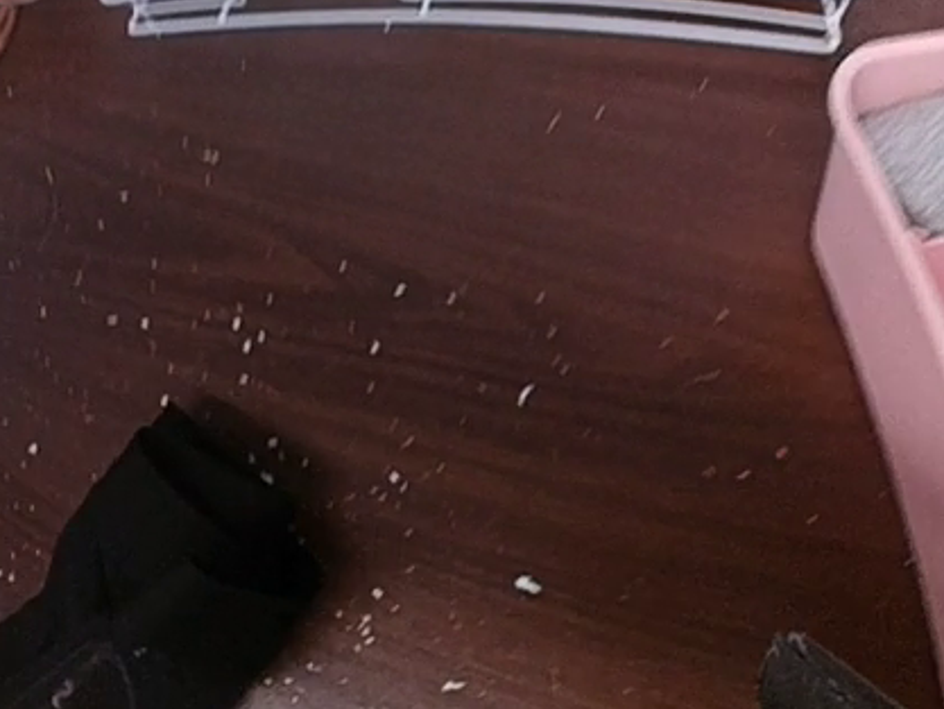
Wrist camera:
Are the jaws located left of the pink tray at (899, 402) in this frame? Yes.
Advancing 0.27 m: do the gripper fingertips stop short of the pink tray at (899, 402)? No.
